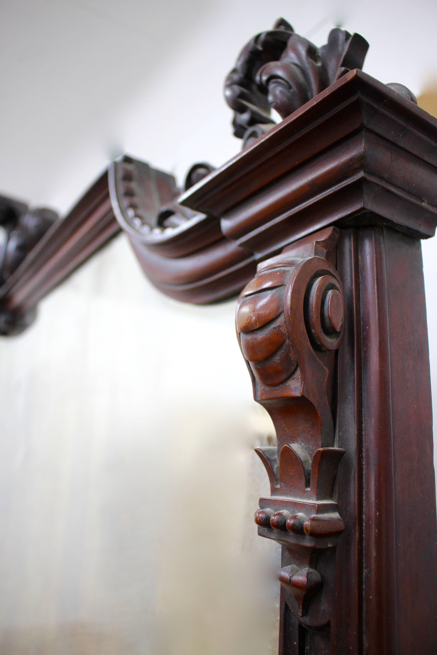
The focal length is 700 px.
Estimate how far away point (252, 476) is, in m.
0.670
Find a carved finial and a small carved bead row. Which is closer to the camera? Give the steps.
Carved finial: at (285, 74), depth ≈ 56.1 cm
Small carved bead row: at (301, 523), depth ≈ 45.5 cm
Compare the depths: 45.5 < 56.1
Answer: small carved bead row
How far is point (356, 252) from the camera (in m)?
0.514
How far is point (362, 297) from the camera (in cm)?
50.1
